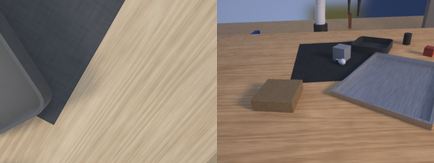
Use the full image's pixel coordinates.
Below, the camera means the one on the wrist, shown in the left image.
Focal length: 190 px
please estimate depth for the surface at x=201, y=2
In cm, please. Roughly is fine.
20 cm
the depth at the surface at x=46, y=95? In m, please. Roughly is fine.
0.21 m
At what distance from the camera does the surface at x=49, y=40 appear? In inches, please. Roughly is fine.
8 in
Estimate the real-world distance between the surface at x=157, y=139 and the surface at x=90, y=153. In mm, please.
92 mm
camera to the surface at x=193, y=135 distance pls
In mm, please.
243 mm
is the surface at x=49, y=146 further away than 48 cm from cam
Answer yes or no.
No
